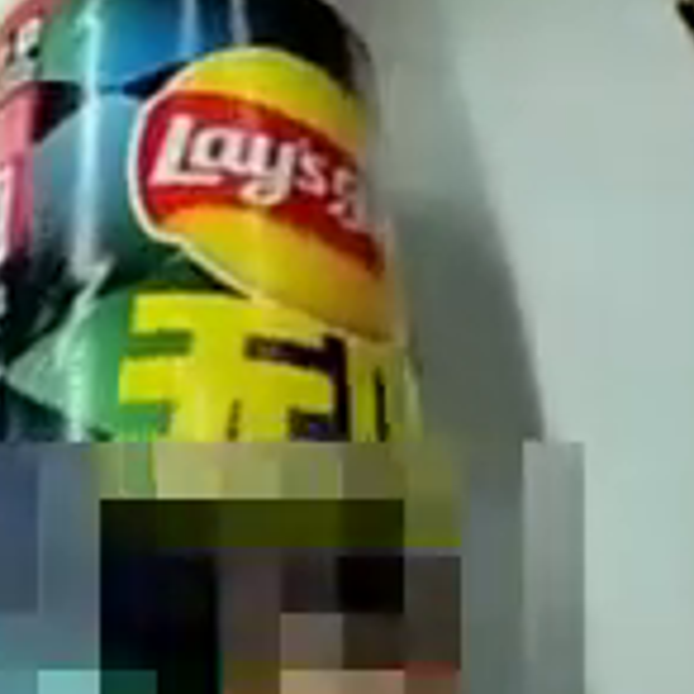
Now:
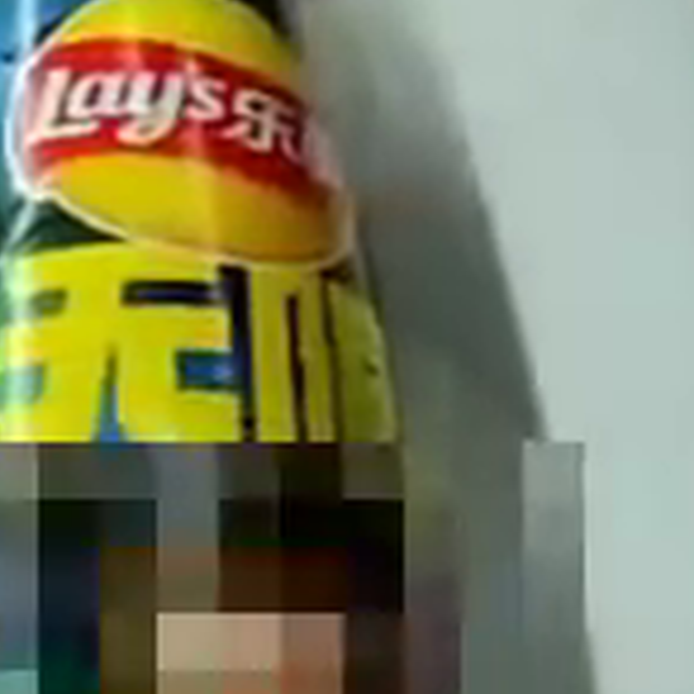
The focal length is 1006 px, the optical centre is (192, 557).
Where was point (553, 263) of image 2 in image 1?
[575, 325]
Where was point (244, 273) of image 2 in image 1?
[344, 343]
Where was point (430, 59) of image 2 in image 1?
[451, 122]
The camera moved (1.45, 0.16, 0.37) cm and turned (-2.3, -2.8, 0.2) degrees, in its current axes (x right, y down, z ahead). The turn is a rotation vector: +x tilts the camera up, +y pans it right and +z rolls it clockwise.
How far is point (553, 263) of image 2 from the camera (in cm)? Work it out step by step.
Match in image 1: (575, 325)
Lens distortion: too large to triangulate
Depth ≈ 15.2 cm
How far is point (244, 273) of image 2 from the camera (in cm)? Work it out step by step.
Match in image 1: (344, 343)
Lens distortion: too large to triangulate
Depth ≈ 9.7 cm
